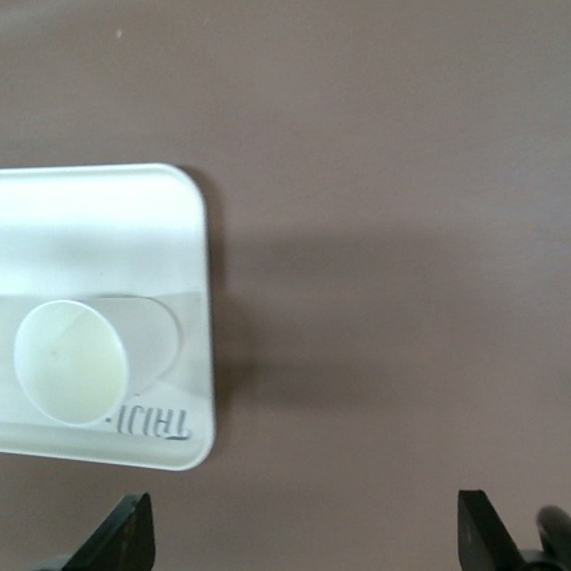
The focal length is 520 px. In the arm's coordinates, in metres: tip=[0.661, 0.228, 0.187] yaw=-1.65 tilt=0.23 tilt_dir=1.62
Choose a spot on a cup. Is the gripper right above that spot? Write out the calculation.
Cup: at (90, 355)
Going straight down, the gripper lands at: (385, 359)
Offset right in the picture ≈ -0.170 m
Offset up in the picture ≈ 0.012 m
Picture right, in the arm's axes = (cos(yaw), sin(yaw)) = (cos(-1.65), sin(-1.65)) = (-0.079, -0.997)
Picture up, in the arm's axes = (-sin(yaw), cos(yaw)) = (0.997, -0.079)
Move = offset right * picture right + offset up * picture up = -0.170 * (-0.079, -0.997) + 0.012 * (0.997, -0.079) = (0.025, 0.169) m
Goal = tip + move = (0.661, 0.228) + (0.025, 0.169) = (0.686, 0.397) m
Length of the move = sqrt(0.025^2 + 0.169^2) = 0.171 m
Lined up (within 0.02 m)? 0.171 >= 0.02, so no
